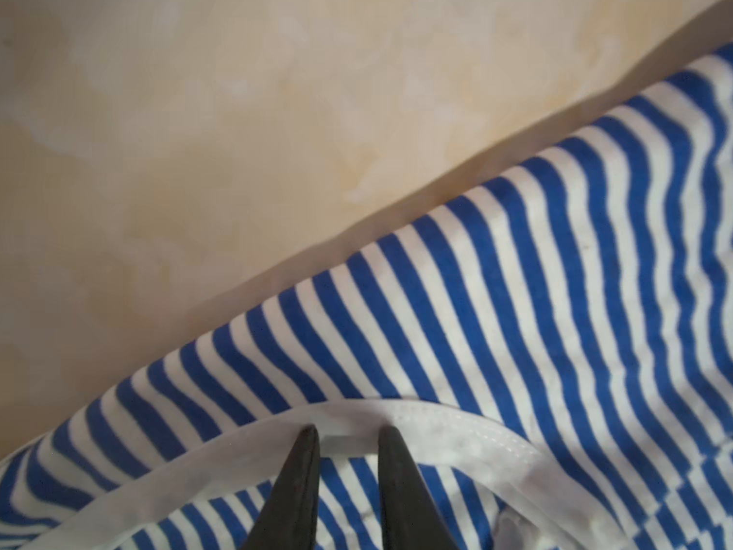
Is the point at 288,280 more than 17 cm from where the picture was taken? no
Can you estimate how far the point at 192,82 is from the point at 396,270 in centimeters? 6
Depth reading at the point at 603,289 in centimeters? 9
How far is the point at 311,541 located from the point at 11,83 in centimeters? 12
the camera and the point at 396,270 less than 16 cm apart? yes
Now find how far the point at 288,280 is from the point at 244,464. In centimeters, please. 5
5 cm: is the point at 244,464 farther than that from the camera? yes
